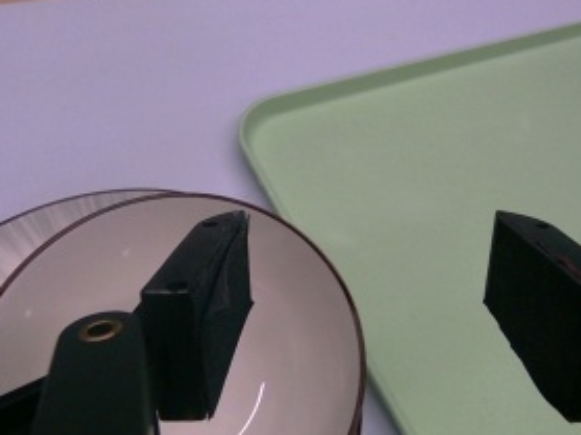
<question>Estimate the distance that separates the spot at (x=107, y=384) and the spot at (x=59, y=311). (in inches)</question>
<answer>~4.6 in</answer>
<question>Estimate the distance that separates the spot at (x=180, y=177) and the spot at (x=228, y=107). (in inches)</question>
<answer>~2.5 in</answer>
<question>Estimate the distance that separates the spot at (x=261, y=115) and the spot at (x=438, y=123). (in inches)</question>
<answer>~4.8 in</answer>
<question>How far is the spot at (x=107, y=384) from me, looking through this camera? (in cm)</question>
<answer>It's roughly 5.9 cm from the lens.</answer>
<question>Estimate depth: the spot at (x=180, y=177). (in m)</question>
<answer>Roughly 0.260 m.</answer>
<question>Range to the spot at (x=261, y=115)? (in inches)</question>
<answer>Close to 11.3 in.</answer>
